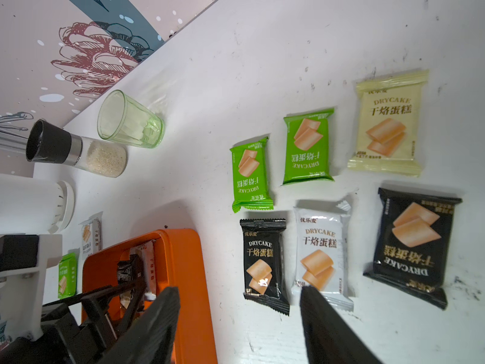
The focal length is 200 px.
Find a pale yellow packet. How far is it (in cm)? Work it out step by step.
Position in the image: (389, 96)
Edges: (383, 171), (391, 77)
Span in the image = √((391 − 383)² + (171 − 77)²) = 94 px
Physical span ≈ 8.3 cm
Distance from the camera = focal length × physical span / span in the image = 200 × 8.3 / 94 = 17.7 cm
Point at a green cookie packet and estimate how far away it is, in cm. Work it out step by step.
Position in the image: (249, 175)
Edges: (248, 143), (253, 209)
Span in the image = √((253 − 248)² + (209 − 143)²) = 66 px
Physical span ≈ 7.6 cm
Distance from the camera = focal length × physical span / span in the image = 200 × 7.6 / 66 = 23.0 cm
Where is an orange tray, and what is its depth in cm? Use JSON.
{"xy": [177, 244], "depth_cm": 24.5}
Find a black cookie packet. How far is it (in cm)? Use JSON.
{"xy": [409, 262], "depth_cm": 16.2}
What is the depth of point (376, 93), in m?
0.194
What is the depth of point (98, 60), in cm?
46.0
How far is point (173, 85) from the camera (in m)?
0.369
